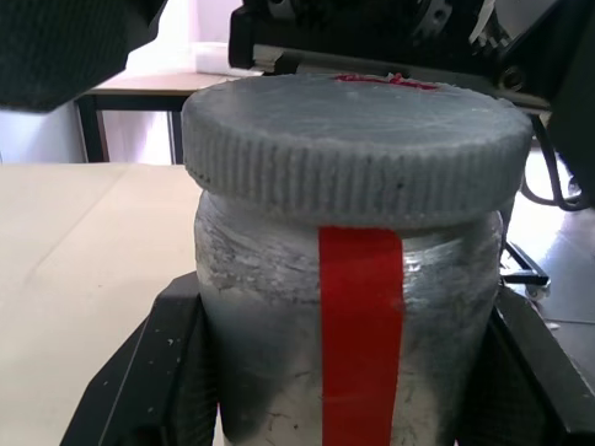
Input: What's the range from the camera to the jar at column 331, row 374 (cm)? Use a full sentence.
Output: From the viewpoint of this photo, the jar at column 331, row 374 is 6.3 centimetres away.
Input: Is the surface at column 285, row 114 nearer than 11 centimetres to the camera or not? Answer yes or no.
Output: yes
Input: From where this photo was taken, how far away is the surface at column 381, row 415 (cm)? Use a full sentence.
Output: Looking through the camera, the surface at column 381, row 415 is about 6.6 centimetres away.
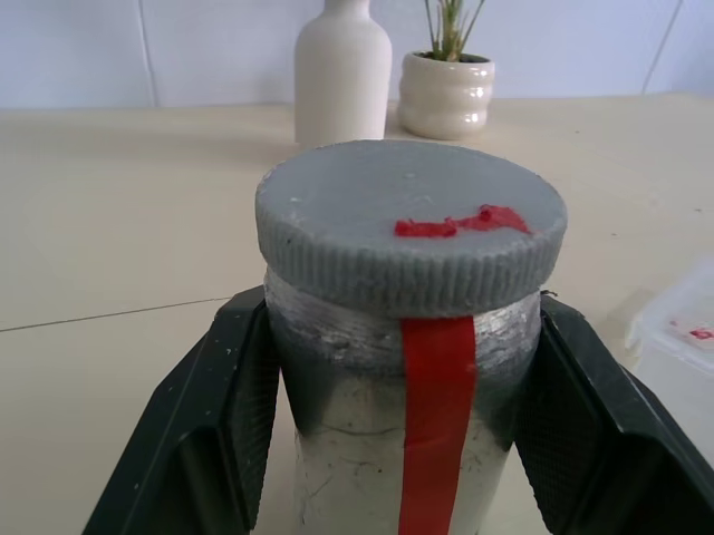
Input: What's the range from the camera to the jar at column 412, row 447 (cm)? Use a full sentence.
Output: From the viewpoint of this photo, the jar at column 412, row 447 is 6.7 centimetres away.
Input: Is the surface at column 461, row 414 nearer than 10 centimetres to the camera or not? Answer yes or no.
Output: yes
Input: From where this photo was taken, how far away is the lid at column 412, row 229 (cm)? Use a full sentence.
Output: Looking through the camera, the lid at column 412, row 229 is about 5.9 centimetres away.
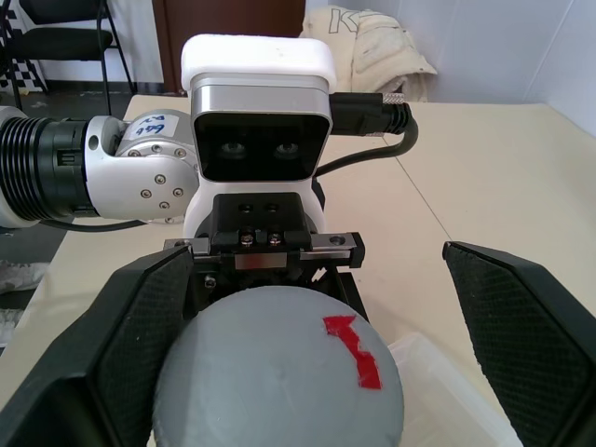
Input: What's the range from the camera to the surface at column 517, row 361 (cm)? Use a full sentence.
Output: From the viewpoint of this photo, the surface at column 517, row 361 is 7.1 centimetres away.
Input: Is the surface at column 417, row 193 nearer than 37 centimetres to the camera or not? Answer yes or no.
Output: no
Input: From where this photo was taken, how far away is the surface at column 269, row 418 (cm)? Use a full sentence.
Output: Looking through the camera, the surface at column 269, row 418 is about 6.2 centimetres away.
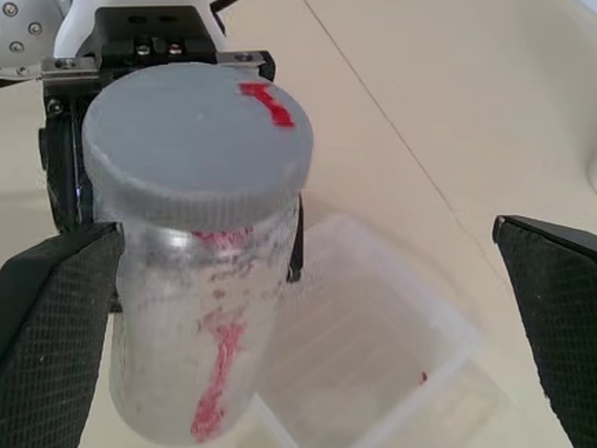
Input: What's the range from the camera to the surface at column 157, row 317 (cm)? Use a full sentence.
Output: From the viewpoint of this photo, the surface at column 157, row 317 is 12.4 centimetres away.
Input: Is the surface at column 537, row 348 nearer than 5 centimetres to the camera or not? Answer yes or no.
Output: no
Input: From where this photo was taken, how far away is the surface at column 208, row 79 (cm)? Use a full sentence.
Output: Looking through the camera, the surface at column 208, row 79 is about 12.4 centimetres away.
